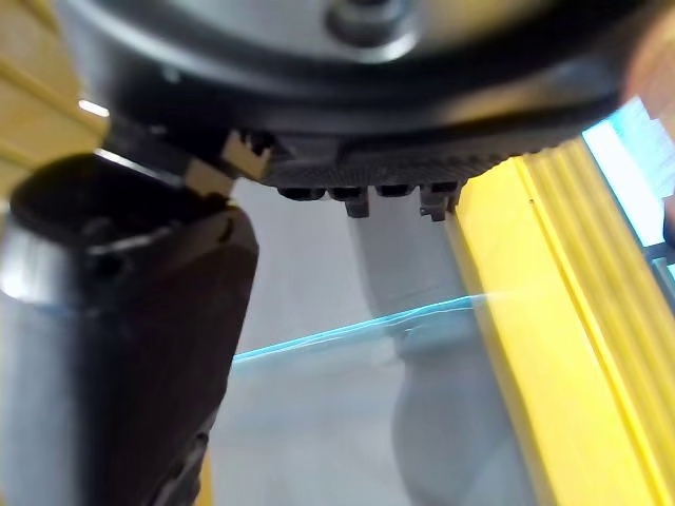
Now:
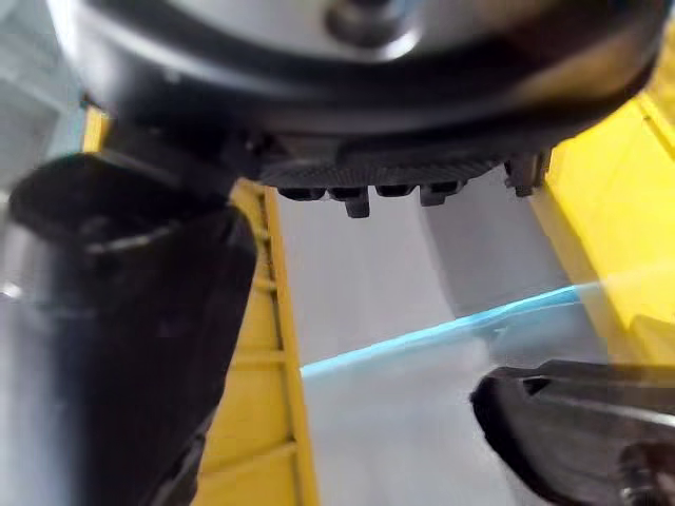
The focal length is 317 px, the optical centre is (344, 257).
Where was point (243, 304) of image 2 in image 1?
on the gripper
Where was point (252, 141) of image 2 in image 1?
on the gripper
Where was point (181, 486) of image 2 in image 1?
on the gripper
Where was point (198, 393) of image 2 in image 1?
on the gripper
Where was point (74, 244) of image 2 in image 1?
on the gripper
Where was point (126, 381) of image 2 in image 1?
on the gripper
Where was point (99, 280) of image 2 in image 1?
on the gripper
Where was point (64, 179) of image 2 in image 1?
on the gripper
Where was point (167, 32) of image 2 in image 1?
on the gripper
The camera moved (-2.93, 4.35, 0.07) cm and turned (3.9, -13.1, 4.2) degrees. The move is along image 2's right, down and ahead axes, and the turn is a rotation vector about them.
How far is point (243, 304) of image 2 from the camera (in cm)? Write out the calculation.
Same point in image 1: it moves with the camera, so can't triangulate
Depth ≈ 6.7 cm
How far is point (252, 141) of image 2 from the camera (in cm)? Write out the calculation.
Same point in image 1: it moves with the camera, so can't triangulate
Depth ≈ 4.7 cm
